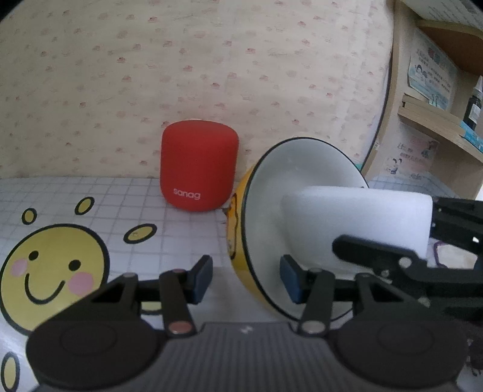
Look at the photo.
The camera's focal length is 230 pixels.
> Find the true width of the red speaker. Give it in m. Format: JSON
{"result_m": 0.072}
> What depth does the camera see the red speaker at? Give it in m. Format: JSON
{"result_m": 0.186}
